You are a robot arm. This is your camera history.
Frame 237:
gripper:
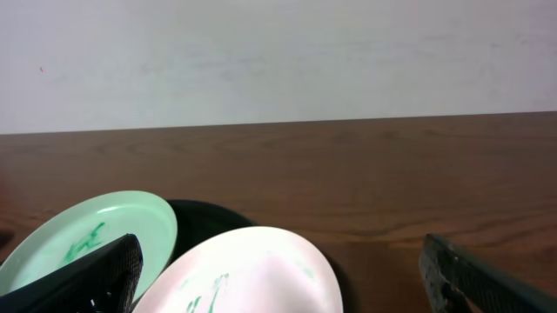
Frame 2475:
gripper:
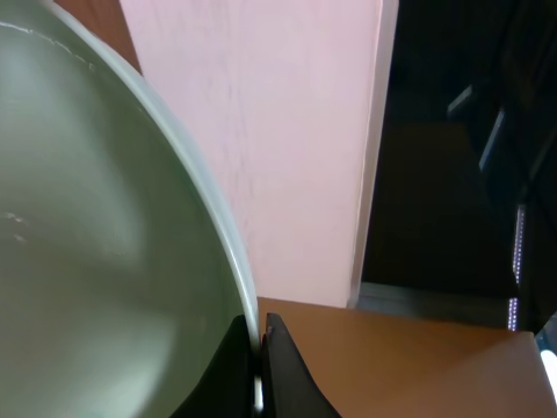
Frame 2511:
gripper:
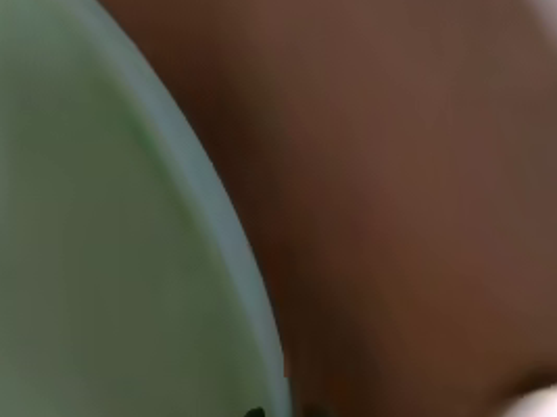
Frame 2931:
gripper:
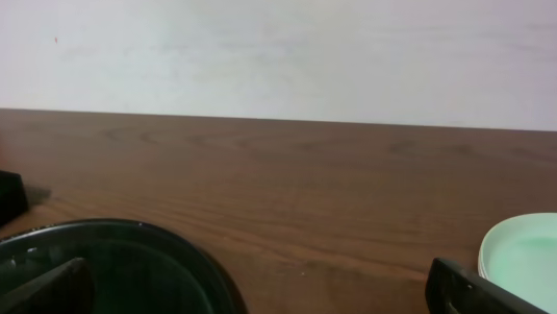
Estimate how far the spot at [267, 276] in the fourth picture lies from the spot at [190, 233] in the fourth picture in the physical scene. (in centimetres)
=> Approx. 11.0 centimetres.
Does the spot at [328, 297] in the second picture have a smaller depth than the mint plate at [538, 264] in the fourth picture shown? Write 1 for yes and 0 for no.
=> 0
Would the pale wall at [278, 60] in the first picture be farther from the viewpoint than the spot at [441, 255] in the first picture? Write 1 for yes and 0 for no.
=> 1
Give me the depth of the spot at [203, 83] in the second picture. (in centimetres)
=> Approx. 57.2 centimetres.
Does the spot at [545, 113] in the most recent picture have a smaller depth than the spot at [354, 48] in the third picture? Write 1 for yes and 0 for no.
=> 0
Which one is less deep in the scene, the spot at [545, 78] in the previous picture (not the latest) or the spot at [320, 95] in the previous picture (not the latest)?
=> The spot at [320, 95] in the previous picture (not the latest).
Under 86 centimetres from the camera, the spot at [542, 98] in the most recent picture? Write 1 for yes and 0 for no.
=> 1
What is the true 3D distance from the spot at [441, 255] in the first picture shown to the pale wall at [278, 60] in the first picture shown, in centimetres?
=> Approx. 55.1 centimetres.
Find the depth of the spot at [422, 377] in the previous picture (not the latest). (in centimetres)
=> Approx. 42.8 centimetres.
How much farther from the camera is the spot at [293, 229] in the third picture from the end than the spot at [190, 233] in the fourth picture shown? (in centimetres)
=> 39.8 centimetres.
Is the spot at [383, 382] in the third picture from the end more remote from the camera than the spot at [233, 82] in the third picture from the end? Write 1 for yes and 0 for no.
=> 1
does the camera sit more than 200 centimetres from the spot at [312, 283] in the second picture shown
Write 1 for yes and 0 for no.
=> 0
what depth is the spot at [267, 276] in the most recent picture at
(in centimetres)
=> Approx. 31.6 centimetres.
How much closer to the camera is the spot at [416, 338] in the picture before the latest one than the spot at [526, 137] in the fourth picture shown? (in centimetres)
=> 9.3 centimetres.
